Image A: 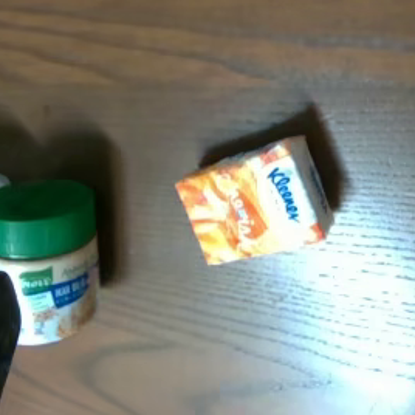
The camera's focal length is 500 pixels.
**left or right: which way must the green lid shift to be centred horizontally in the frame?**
right

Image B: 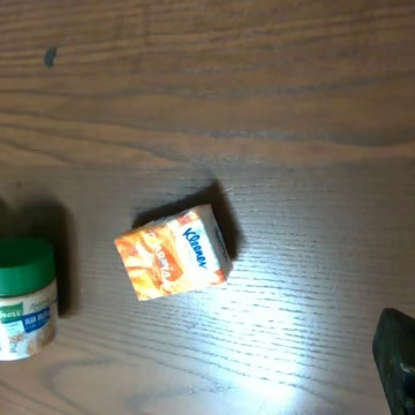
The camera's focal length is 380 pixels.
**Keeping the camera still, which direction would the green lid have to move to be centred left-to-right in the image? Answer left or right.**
right

